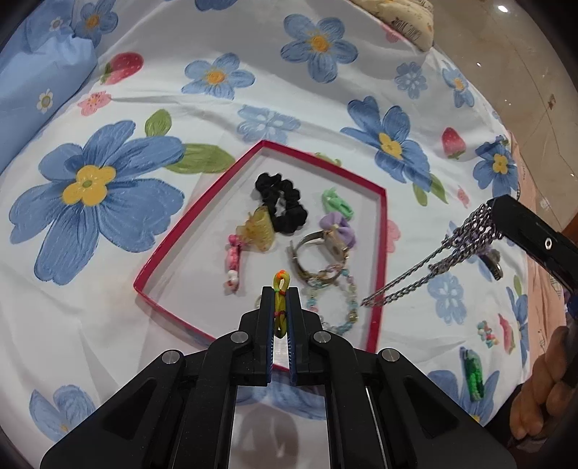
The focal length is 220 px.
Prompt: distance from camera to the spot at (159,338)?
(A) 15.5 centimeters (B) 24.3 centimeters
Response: (A)

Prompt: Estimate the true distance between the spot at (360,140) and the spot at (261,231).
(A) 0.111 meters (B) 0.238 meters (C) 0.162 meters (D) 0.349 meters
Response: (D)

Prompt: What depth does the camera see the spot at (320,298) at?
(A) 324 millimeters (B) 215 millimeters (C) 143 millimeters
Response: (B)

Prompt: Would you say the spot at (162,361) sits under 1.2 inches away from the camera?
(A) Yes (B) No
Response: (B)

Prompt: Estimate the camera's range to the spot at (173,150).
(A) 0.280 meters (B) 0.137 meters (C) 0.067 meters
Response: (A)

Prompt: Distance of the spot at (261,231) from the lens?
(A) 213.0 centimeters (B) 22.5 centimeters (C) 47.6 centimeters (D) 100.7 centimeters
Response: (B)

